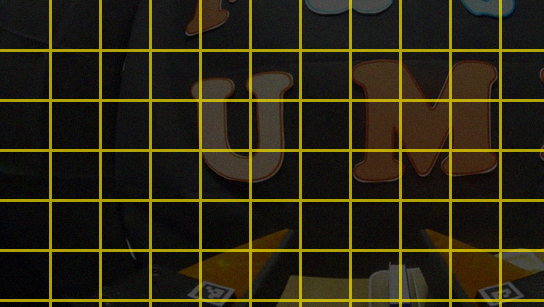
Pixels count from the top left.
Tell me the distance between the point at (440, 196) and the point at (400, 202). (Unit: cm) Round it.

11

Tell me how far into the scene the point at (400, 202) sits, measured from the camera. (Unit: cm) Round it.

57

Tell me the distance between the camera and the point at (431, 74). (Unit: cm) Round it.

49

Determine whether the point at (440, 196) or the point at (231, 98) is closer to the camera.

point at (440, 196)

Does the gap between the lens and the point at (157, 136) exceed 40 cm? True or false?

True.

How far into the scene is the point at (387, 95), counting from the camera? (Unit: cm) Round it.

53

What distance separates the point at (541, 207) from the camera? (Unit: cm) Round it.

42

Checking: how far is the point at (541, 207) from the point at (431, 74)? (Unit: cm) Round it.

56

